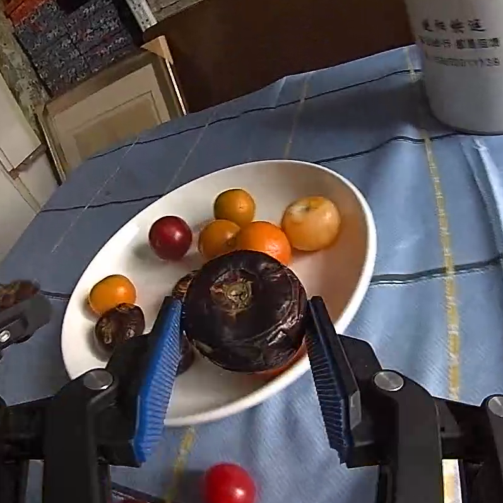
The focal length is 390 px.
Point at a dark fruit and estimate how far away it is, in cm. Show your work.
Position in the image: (243, 304)
Edge pixels: (184, 308), (302, 314)
Apparent span = √((302 - 184)² + (314 - 308)²) = 118 px
True span ≈ 3.9 cm
Distance = focal length · true span / apparent span = 390 · 3.9 / 118 = 12.9 cm
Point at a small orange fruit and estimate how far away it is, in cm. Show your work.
Position in the image: (236, 207)
Edge pixels: (215, 199), (254, 212)
Apparent span = √((254 - 215)² + (212 - 199)²) = 41 px
True span ≈ 3.5 cm
Distance = focal length · true span / apparent span = 390 · 3.5 / 41 = 33.3 cm
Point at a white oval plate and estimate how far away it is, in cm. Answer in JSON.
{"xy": [209, 392], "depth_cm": 22.3}
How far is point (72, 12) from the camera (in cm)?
124.4
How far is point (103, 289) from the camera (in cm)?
30.0
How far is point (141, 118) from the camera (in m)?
1.272
